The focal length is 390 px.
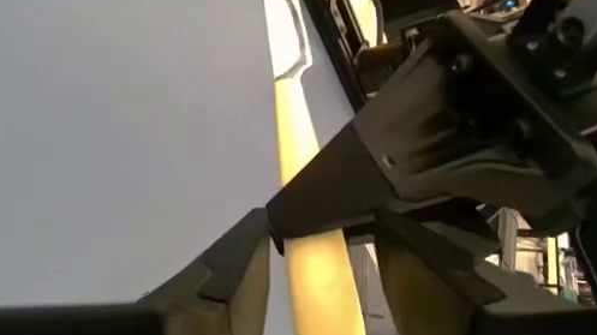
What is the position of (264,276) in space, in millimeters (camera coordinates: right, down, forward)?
(-8, 27, 96)

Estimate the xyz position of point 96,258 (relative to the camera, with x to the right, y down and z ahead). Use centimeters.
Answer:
(-12.2, 5.5, 23.2)

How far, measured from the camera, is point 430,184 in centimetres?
11.4

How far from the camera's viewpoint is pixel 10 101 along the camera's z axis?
0.202 metres

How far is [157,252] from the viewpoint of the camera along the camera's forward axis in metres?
0.267

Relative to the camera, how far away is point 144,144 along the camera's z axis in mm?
267

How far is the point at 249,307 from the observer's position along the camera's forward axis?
0.078m

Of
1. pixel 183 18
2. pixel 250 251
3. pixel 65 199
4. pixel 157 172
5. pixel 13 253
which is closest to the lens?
pixel 250 251

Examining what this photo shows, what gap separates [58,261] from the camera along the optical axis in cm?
21.4

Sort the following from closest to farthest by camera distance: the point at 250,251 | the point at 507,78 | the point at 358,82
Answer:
the point at 250,251, the point at 507,78, the point at 358,82

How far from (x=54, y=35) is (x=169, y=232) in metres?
0.145

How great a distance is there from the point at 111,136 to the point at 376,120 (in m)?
0.190

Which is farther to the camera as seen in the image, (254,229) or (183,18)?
(183,18)

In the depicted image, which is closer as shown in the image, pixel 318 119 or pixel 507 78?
pixel 507 78

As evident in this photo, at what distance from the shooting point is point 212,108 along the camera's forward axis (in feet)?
1.055

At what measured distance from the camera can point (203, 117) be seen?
31.3 cm

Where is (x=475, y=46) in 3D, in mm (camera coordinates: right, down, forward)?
(49, -34, 110)

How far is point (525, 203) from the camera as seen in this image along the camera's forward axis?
10.7cm

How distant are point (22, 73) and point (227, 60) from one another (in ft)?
0.549

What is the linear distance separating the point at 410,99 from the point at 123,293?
215 millimetres

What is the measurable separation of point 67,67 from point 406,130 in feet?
0.682
